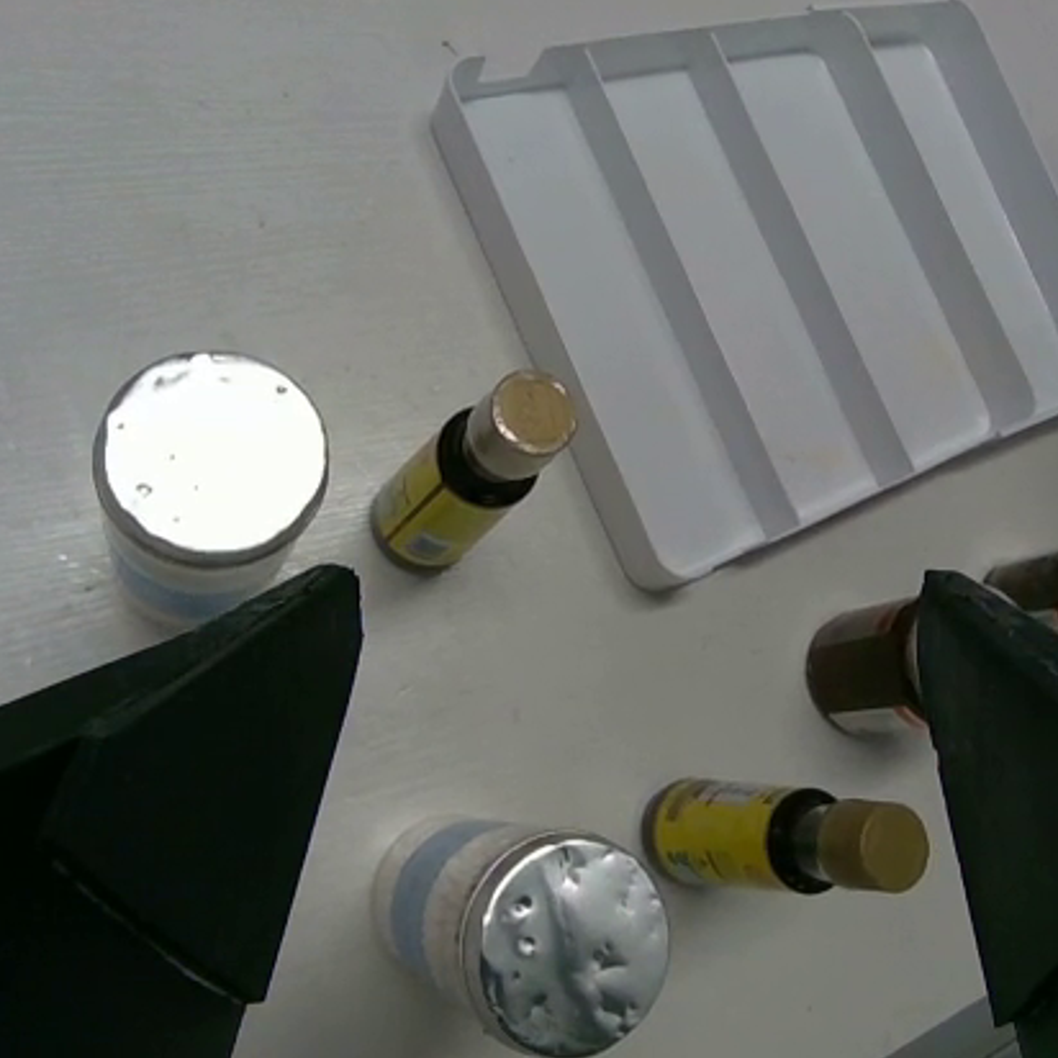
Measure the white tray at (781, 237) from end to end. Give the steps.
Real span ≈ 27.1 cm
Opposite edges: (686, 32), (888, 487)
Apparent span = √((888 − 686)² + (487 − 32)²) = 498 px
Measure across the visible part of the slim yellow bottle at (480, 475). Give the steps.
Real span ≈ 3.4 cm
Opposite edges: (439, 434), (510, 505)
Apparent span = √((510 − 439)² + (505 − 434)²) = 100 px
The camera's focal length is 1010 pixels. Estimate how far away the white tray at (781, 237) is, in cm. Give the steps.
Distance = focal length × real span ÷ apparent span = 1010 × 27.1 ÷ 498 = 55.0 cm
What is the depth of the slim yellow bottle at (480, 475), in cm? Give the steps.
Distance = focal length × real span ÷ apparent span = 1010 × 3.4 ÷ 100 = 34.3 cm
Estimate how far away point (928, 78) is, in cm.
66.0
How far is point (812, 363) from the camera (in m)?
0.551
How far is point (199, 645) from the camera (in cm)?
10.9
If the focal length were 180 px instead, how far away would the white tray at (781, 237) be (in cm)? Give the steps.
Distance = focal length × real span ÷ apparent span = 180 × 27.1 ÷ 498 = 9.8 cm
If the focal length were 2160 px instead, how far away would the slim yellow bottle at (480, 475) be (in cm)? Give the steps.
Distance = focal length × real span ÷ apparent span = 2160 × 3.4 ÷ 100 = 73.4 cm
